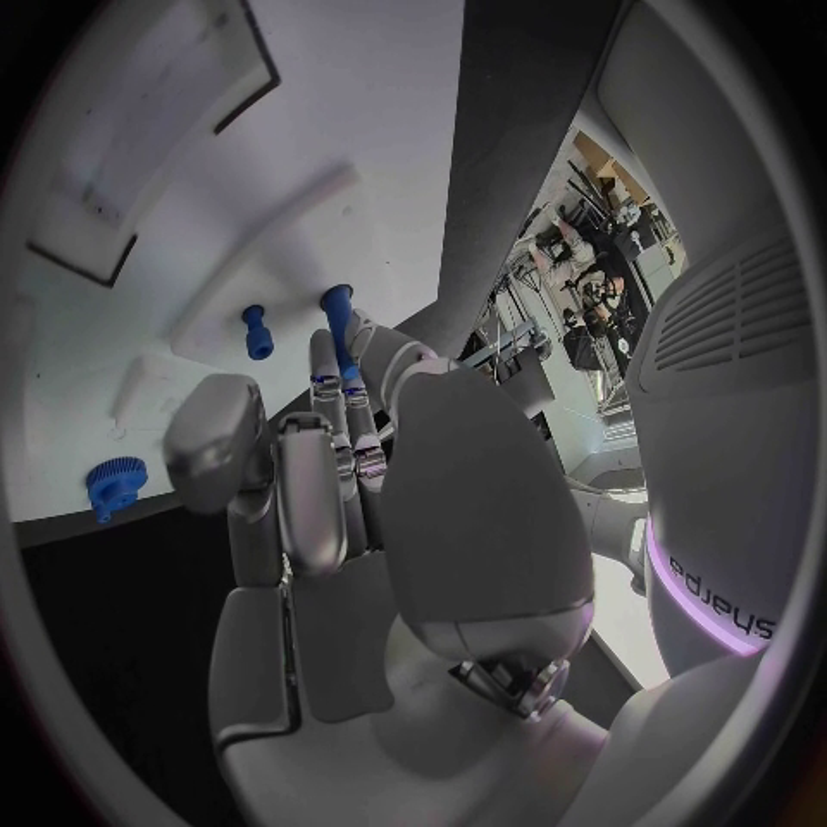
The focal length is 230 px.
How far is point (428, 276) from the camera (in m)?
0.192
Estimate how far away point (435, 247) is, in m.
0.161
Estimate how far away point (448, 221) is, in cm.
14.2
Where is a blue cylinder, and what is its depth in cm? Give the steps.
Pixel: (259, 343)
Edges: (253, 305), (262, 359)
Span in pixels = √((262 − 253)² + (359 − 305)²) = 55 px
Real span ≈ 2.4 cm
Depth = focal length × real span / span in pixels = 230 × 2.4 / 55 = 10.0 cm
